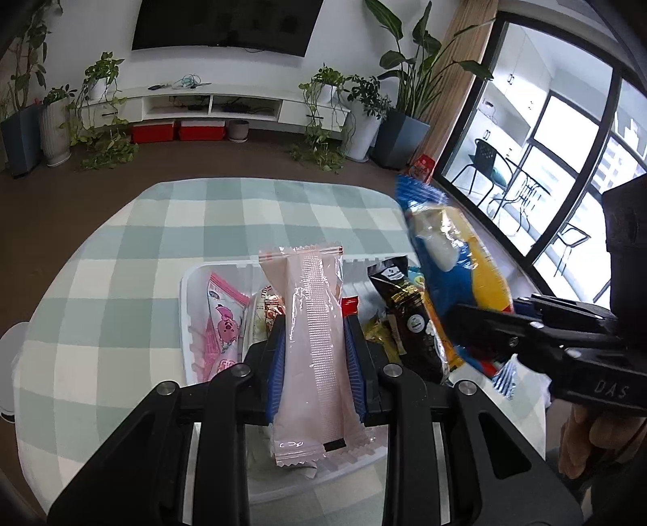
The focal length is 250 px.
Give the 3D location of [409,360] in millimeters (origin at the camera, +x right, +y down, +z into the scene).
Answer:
(84, 91, 200)

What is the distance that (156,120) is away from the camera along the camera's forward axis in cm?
133.5

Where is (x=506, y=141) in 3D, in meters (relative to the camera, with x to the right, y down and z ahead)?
(2.513, -1.553, 2.292)

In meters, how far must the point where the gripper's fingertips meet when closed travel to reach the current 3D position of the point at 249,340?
0.060

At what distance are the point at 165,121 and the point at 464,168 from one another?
2.950 m

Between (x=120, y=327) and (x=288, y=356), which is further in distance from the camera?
(x=120, y=327)

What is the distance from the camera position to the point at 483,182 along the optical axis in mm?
2265

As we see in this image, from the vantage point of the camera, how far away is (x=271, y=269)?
129mm

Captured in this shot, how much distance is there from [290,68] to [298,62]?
0.086 m

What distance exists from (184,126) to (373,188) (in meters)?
1.464

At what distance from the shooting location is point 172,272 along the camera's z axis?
0.764 ft

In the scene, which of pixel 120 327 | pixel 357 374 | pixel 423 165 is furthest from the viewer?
pixel 423 165

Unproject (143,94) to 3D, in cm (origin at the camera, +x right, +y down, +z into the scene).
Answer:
(-112.7, -107.3, 106.9)

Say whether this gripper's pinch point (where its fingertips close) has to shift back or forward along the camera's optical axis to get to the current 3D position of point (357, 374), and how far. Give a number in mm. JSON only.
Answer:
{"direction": "back", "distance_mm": 46}

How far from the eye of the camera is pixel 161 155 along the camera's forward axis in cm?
130.6

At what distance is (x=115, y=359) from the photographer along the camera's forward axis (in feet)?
0.489

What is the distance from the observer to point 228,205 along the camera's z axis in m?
0.329

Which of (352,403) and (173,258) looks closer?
(352,403)

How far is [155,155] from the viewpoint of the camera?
4.239ft

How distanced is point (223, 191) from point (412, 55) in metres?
2.410

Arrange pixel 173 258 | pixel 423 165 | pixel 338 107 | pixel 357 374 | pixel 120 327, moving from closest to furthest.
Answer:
pixel 357 374 → pixel 120 327 → pixel 173 258 → pixel 338 107 → pixel 423 165

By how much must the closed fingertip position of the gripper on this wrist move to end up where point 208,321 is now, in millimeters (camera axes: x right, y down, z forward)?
(-80, 12, 41)

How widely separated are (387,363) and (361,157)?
2.168 meters

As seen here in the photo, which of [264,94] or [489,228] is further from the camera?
[489,228]

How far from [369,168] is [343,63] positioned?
96.8 centimetres

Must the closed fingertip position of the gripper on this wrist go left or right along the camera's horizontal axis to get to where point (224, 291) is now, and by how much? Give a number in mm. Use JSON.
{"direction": "left", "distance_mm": 74}

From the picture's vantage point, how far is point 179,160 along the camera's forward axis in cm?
131.6
